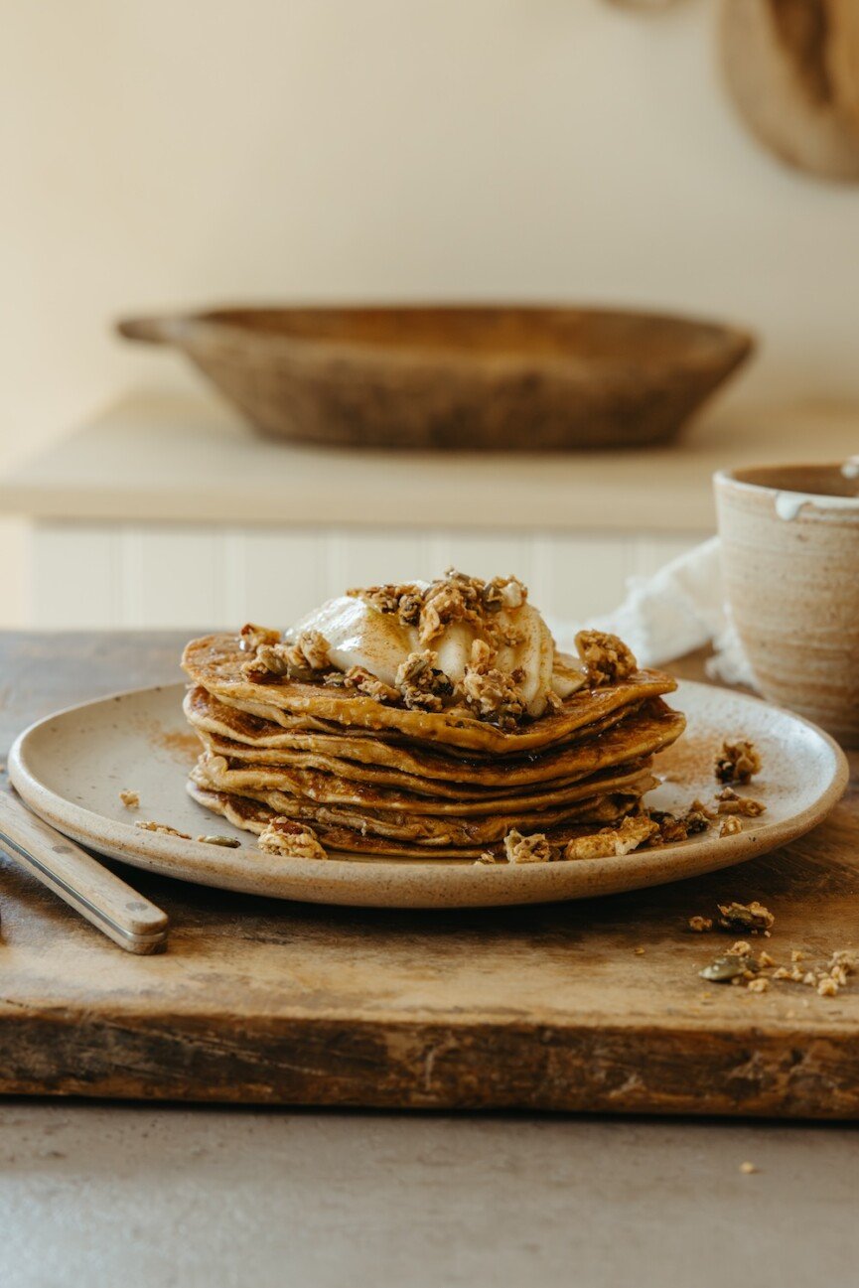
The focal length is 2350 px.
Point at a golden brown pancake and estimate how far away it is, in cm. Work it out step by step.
Location: (413, 724)
Opposite edges: (194, 681), (672, 689)
Size in pixels = sqrt((672 - 194)**2 + (689 - 681)**2) = 478 px
True size ~ 14.5 cm
Depth = focal length * true size / size in pixels = 2350 * 14.5 / 478 = 71.3 cm
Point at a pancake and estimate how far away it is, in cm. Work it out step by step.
Location: (423, 725)
Opposite edges: (191, 725), (681, 729)
Size in pixels = sqrt((681 - 191)**2 + (729 - 725)**2) = 490 px
True size ~ 14.9 cm
Depth = focal length * true size / size in pixels = 2350 * 14.9 / 490 = 71.5 cm
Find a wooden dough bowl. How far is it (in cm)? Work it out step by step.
Location: (459, 373)
Opposite edges: (118, 328), (721, 378)
Size in pixels = sqrt((721 - 118)**2 + (378 - 328)**2) = 605 px
True size ~ 41.3 cm
Depth = focal length * true size / size in pixels = 2350 * 41.3 / 605 = 160.4 cm
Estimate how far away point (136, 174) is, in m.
1.901
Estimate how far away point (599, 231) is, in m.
1.891
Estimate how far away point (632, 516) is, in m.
1.471
